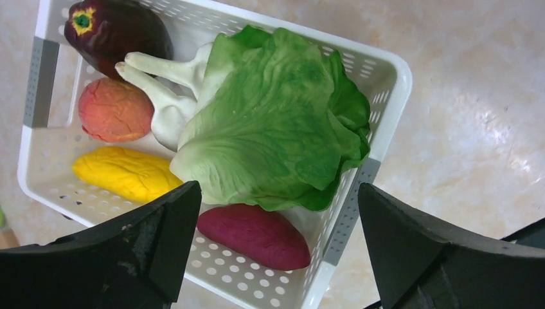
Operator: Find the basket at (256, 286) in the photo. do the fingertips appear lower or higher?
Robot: The fingertips are higher in the photo.
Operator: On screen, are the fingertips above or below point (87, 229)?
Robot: The fingertips appear above point (87, 229) in the photo.
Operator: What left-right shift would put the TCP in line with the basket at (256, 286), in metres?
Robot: From here, 0.018 metres left.
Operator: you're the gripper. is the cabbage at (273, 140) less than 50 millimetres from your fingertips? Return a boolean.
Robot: true
